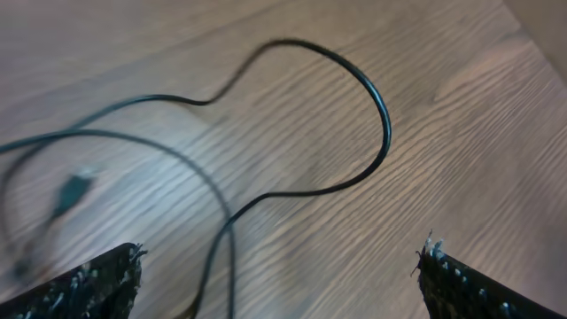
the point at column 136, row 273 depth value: 9.3 centimetres.
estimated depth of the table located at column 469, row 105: 39.9 centimetres.
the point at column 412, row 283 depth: 31.5 centimetres.
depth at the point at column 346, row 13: 37.3 centimetres.
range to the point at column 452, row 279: 7.7 centimetres.
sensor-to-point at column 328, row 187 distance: 31.1 centimetres.
